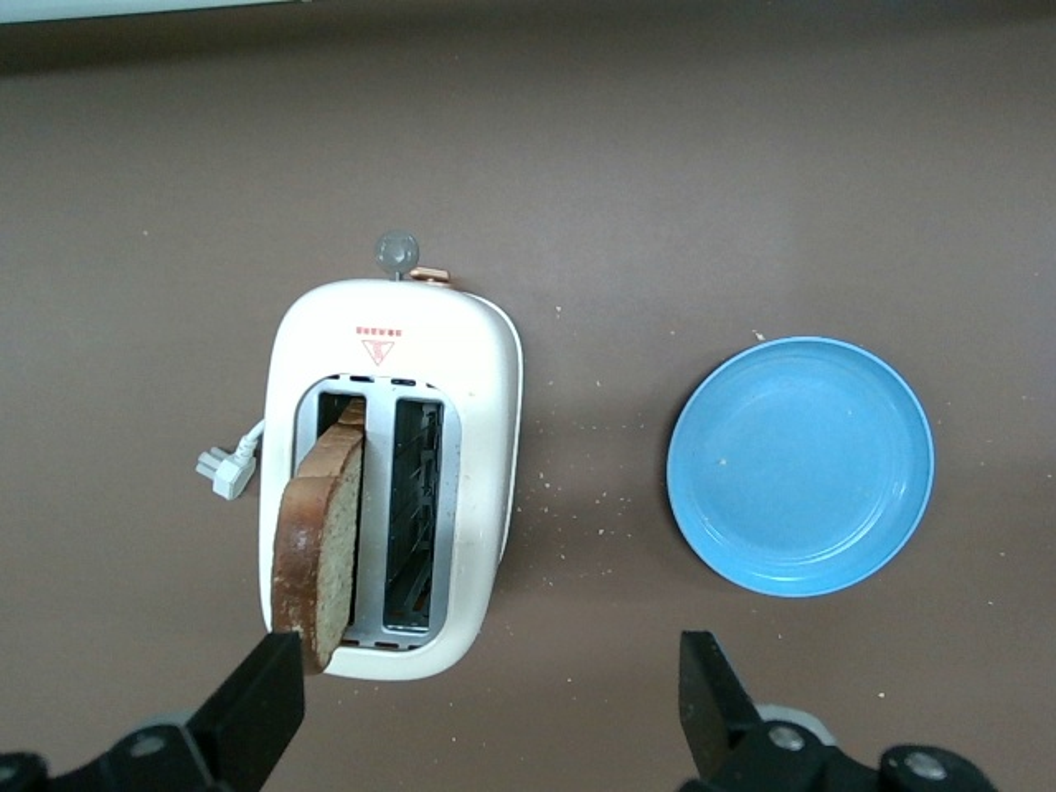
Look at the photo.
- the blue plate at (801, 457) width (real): 0.197 m
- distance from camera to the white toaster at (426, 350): 0.329 m
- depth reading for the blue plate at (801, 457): 0.490 m
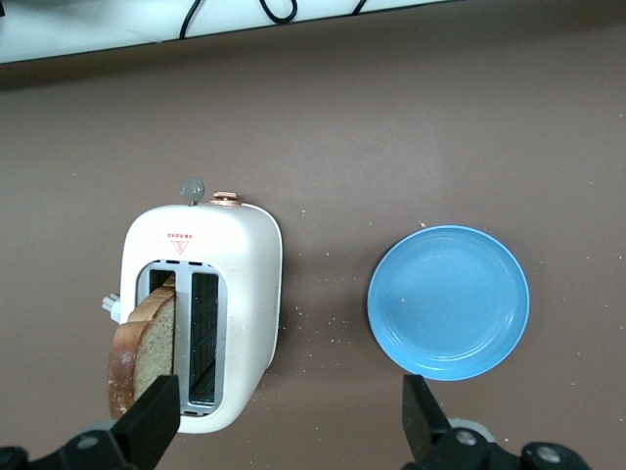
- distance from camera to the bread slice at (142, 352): 0.295 m
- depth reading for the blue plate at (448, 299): 0.487 m
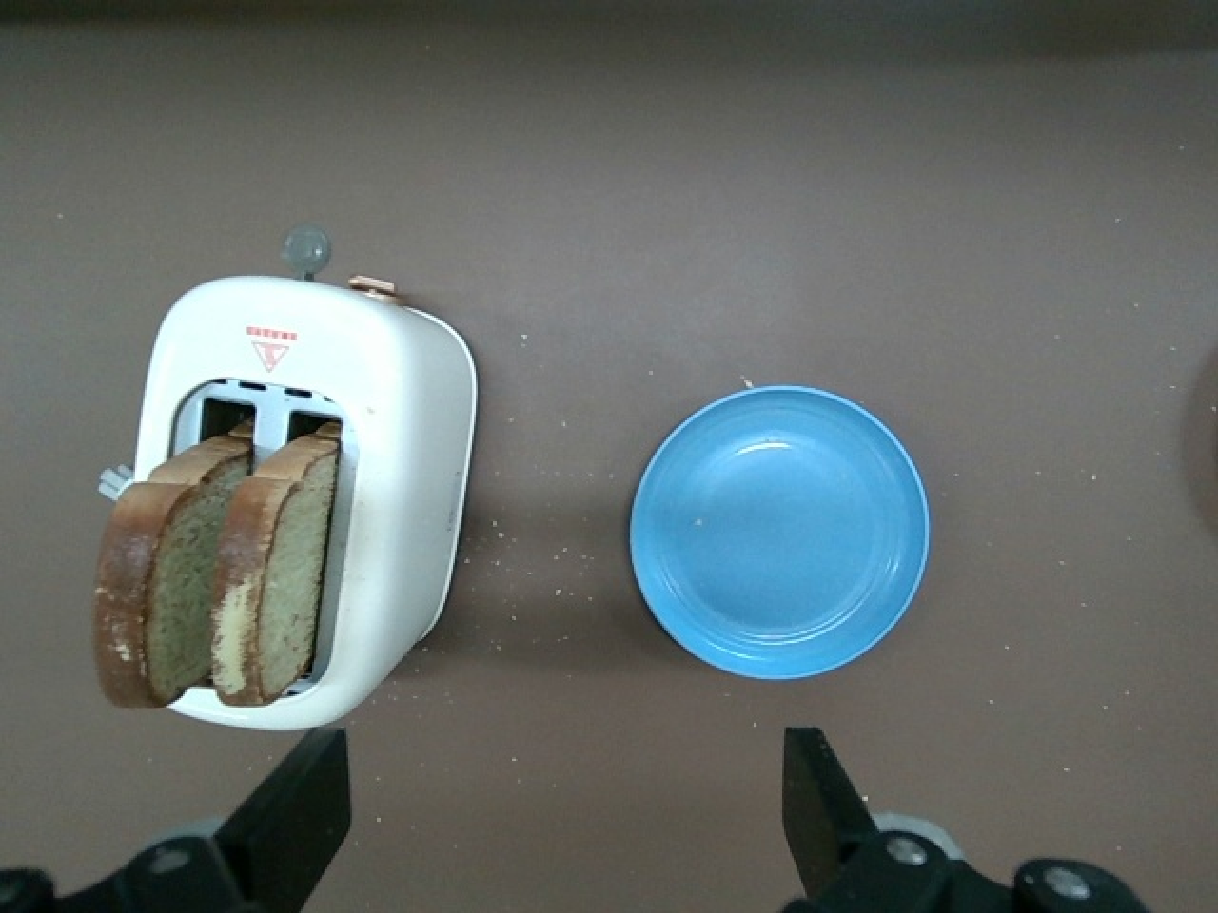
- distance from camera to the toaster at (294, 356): 0.339 m
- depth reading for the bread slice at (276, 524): 0.281 m
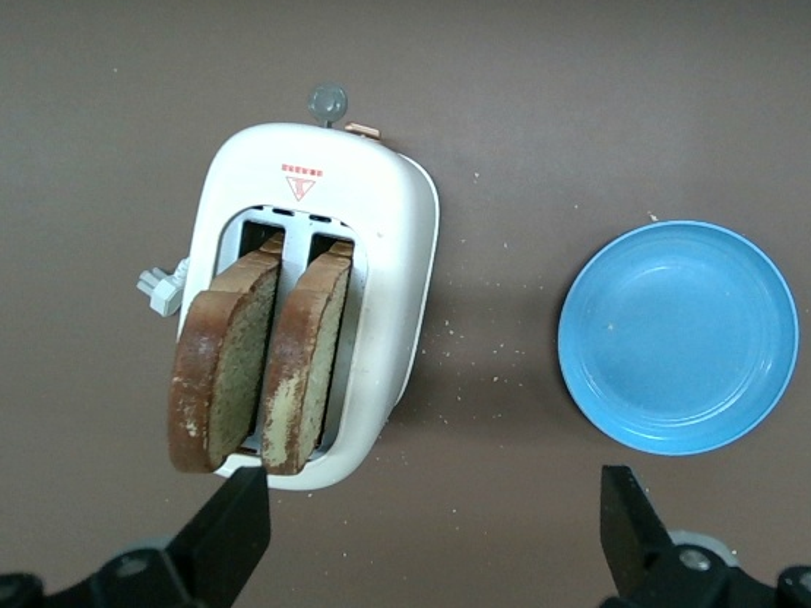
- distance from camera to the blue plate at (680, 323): 0.483 m
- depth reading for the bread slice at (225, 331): 0.264 m
